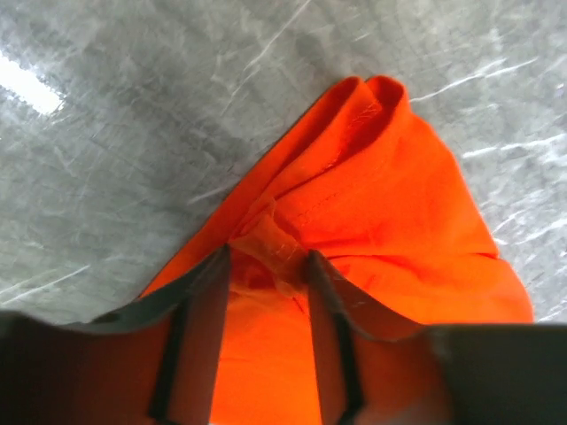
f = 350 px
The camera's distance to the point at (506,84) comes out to 17.6 cm.
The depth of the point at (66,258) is 13.8 cm.
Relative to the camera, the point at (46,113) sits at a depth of 11.0 cm.
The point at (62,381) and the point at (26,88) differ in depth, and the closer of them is the point at (62,381).
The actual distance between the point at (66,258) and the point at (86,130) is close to 5.5 cm.
